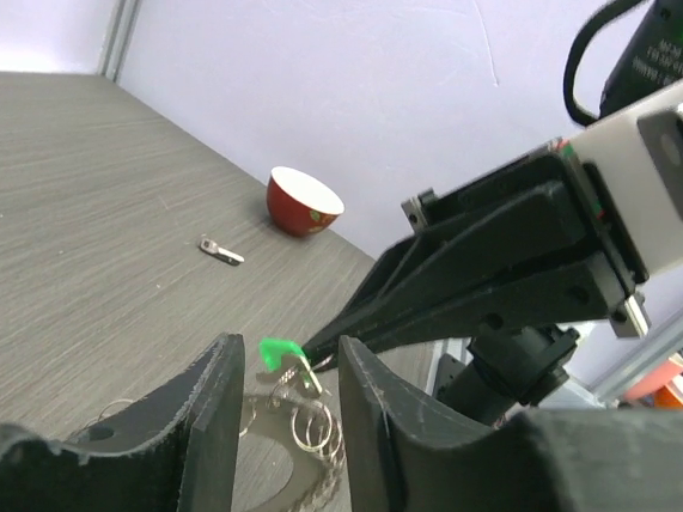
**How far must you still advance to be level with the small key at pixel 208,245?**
307 millimeters

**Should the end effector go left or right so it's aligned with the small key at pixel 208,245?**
left

